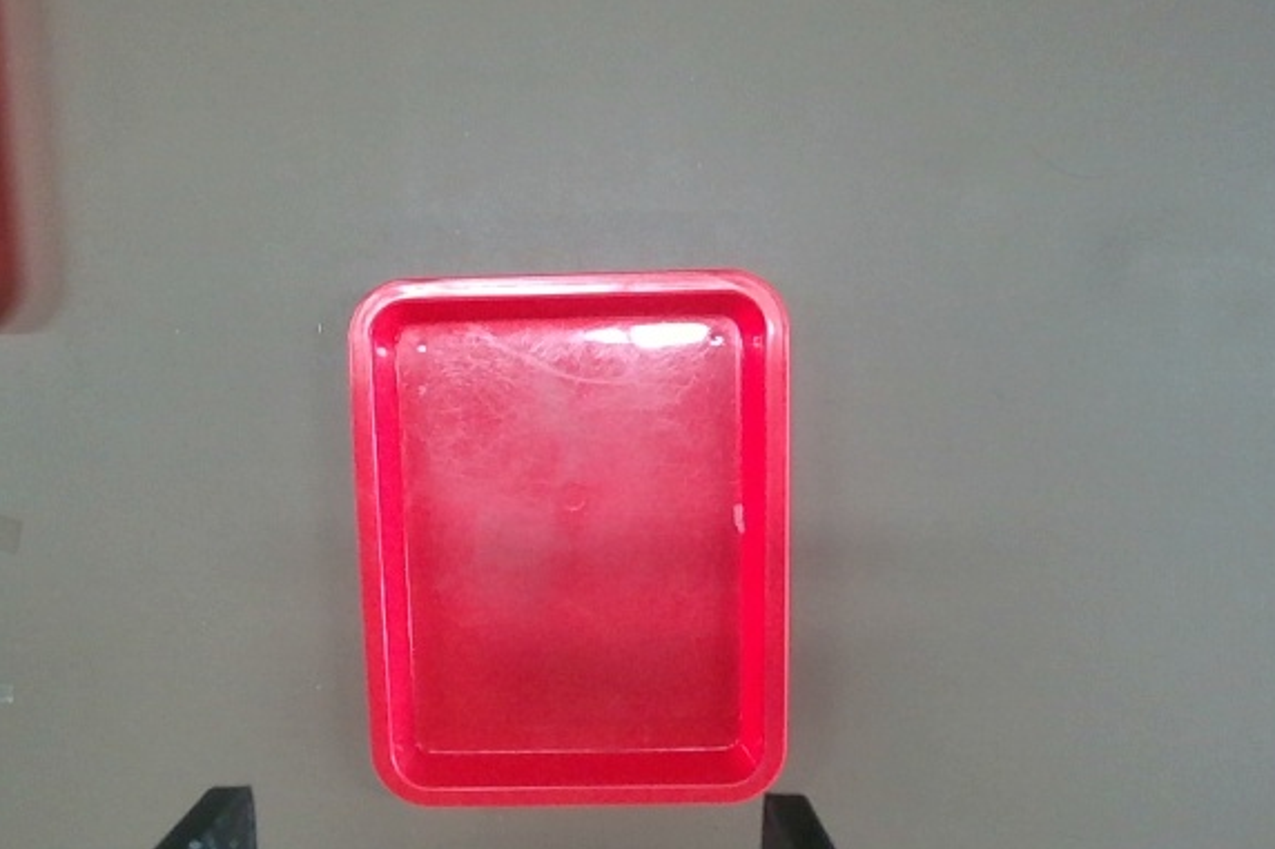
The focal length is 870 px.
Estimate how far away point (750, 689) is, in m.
0.563
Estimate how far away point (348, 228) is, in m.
0.542
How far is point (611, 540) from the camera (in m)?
0.560
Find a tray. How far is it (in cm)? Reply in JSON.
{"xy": [571, 437], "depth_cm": 55.3}
